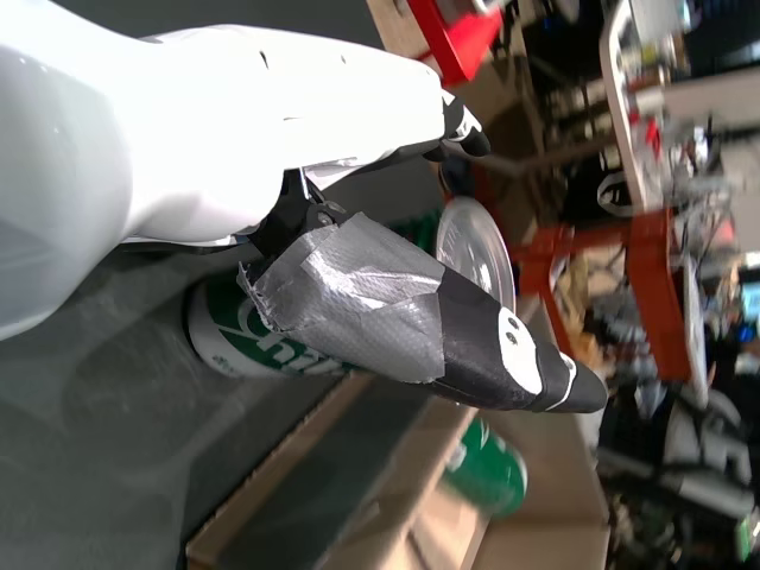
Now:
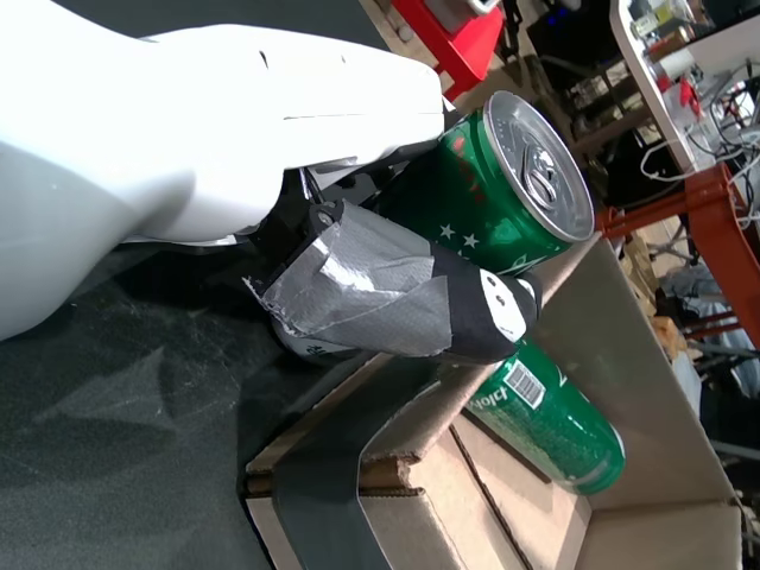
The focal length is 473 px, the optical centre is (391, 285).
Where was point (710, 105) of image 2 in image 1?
[670, 148]
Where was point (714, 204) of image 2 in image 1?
[652, 245]
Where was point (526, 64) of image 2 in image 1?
[514, 62]
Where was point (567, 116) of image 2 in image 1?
[542, 122]
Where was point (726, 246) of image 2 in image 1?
[654, 283]
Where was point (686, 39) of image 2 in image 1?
[662, 80]
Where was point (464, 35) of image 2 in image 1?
[461, 28]
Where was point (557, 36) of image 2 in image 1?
[549, 42]
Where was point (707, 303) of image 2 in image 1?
[628, 326]
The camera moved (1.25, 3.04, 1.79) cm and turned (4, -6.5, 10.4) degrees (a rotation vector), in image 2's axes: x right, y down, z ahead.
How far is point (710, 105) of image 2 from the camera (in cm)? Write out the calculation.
In image 1: (670, 148)
Lens distortion: small
With the camera's turn undone = (670, 148) rotated by (-4, 6.5, -10.4) degrees = (711, 119)
Shift in y = 119 − 105 = 14 px
Pixels from centre = 119 − 285 = -166 px
Depth = (focal length × move down − pixels from centre × move ahead) ÷ shift = (473 × 3.04 − (-166) × 1.79) ÷ 14 = (1437.92 − (-297.14)) ÷ 14 = 1735.06 ÷ 14 = 123.9 cm
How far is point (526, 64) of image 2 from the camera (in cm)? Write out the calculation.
In image 1: (514, 62)
Lens distortion: small
With the camera's turn undone = (514, 62) rotated by (-4, 6.5, -10.4) degrees = (528, 72)
Shift in y = 72 − 64 = 8 px, too small to triangulate
Depth by eye ≈ 263.7 cm
